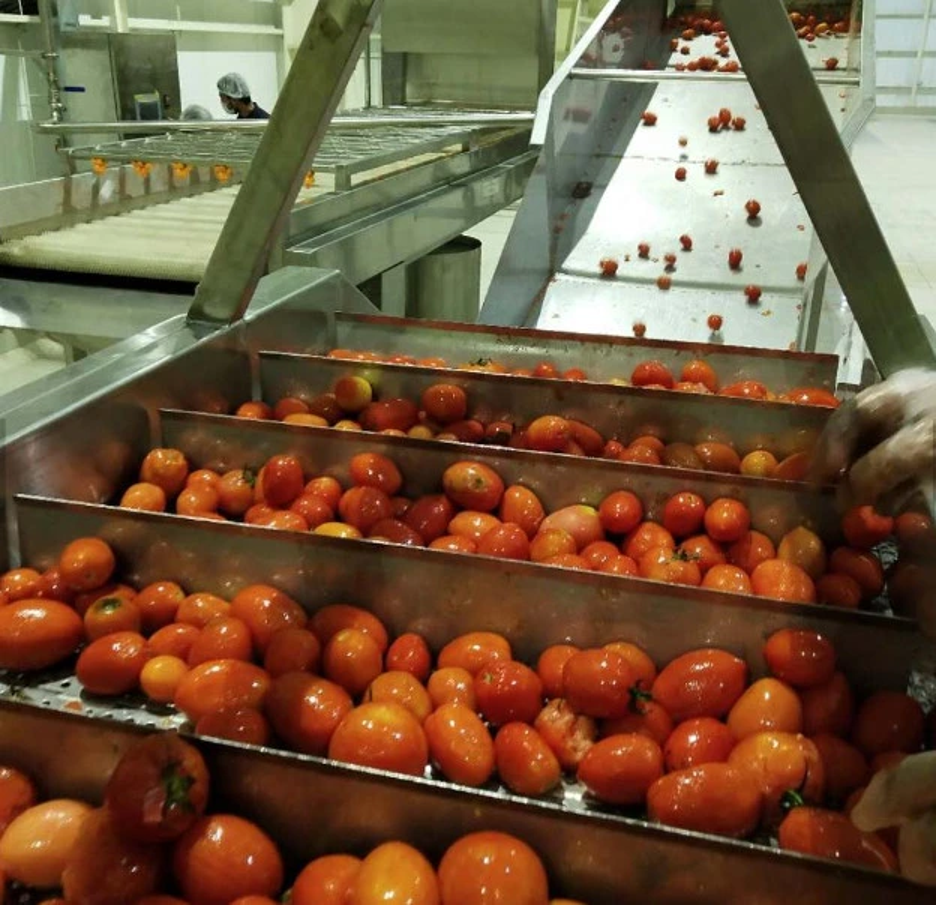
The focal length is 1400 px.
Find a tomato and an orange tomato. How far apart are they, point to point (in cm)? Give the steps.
Tomato: at (833, 839), depth: about 72.0 cm
Orange tomato: at (381, 739), depth: about 78.4 cm
Gap in the image plane: about 23.9 cm
Depth gap = 78.4 - 72.0 = 6.4 cm
Straight-line distance = sqrt(gap in the image plane^2 + depth gap^2) = sqrt(23.9^2 + 6.4^2) = 24.7 cm
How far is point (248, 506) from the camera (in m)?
1.083
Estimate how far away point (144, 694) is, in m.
0.881
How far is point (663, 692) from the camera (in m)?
0.846
